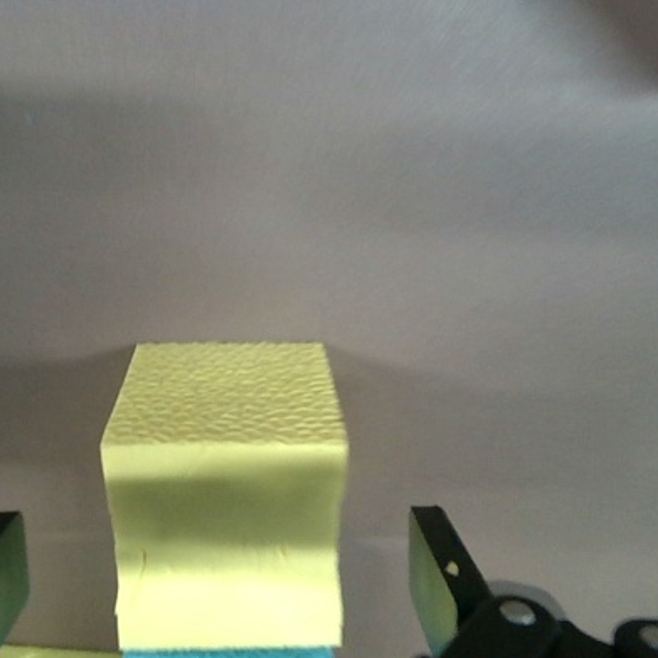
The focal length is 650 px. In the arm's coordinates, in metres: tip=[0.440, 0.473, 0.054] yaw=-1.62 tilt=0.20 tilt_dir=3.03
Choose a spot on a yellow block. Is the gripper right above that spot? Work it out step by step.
Yellow block: pixel (222, 441)
Where the gripper would land: (220, 517)
Offset right in the image: about 0.002 m
Offset up in the image: about 0.026 m
Image right, in the arm's axes = (cos(yaw), sin(yaw)) = (cos(-1.62), sin(-1.62)) = (-0.049, -0.999)
Image up, in the arm's axes = (-sin(yaw), cos(yaw)) = (0.999, -0.049)
Move = offset right * image right + offset up * image up = 0.002 * (-0.049, -0.999) + 0.026 * (0.999, -0.049) = (0.026, -0.003) m
New position = tip + move = (0.440, 0.473) + (0.026, -0.003) = (0.466, 0.470) m
Length of the move = sqrt(0.026^2 + (-0.003)^2) = 0.026 m
Lined up (within 0.02 m)? 0.026 >= 0.02, so no
